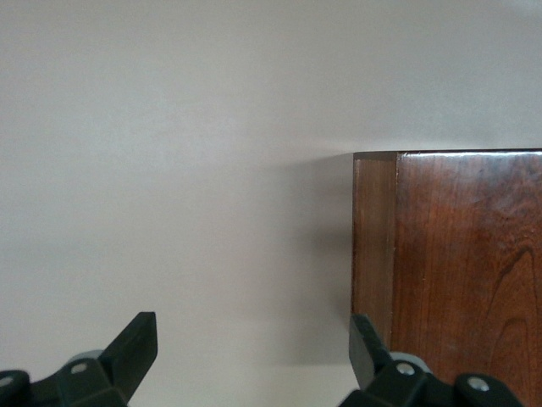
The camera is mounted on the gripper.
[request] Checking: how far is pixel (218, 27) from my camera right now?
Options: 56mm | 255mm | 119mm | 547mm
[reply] 547mm
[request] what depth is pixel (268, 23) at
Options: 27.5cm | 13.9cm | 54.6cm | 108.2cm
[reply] 54.6cm
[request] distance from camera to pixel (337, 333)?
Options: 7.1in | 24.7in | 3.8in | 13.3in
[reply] 24.7in
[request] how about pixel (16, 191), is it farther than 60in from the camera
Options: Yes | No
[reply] No
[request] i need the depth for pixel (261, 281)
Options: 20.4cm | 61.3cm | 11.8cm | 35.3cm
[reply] 61.3cm
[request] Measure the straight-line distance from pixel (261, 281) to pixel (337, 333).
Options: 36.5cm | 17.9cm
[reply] 17.9cm
